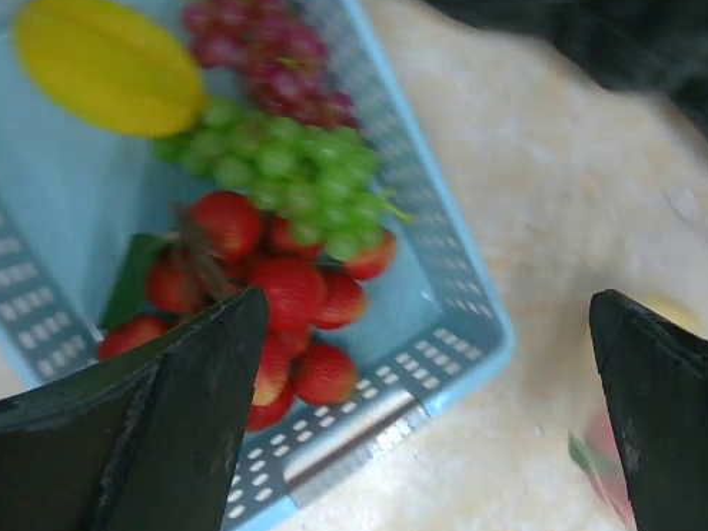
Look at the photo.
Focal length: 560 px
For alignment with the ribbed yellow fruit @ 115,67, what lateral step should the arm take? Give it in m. Left by 0.154 metres.
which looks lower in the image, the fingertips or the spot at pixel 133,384 The spot at pixel 133,384.
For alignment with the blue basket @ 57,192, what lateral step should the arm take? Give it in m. Left by 0.204 metres.
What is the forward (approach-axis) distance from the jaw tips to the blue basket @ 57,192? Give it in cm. 12.9 centimetres.
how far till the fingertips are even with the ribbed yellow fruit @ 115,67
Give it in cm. 15.2 centimetres.
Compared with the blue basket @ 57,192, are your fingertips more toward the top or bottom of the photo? Bottom.
